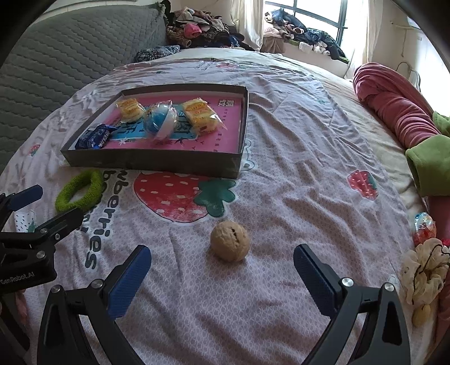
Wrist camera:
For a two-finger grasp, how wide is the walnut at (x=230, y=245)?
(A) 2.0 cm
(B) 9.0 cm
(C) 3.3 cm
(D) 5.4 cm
C
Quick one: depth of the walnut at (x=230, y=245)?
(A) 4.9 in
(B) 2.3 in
A
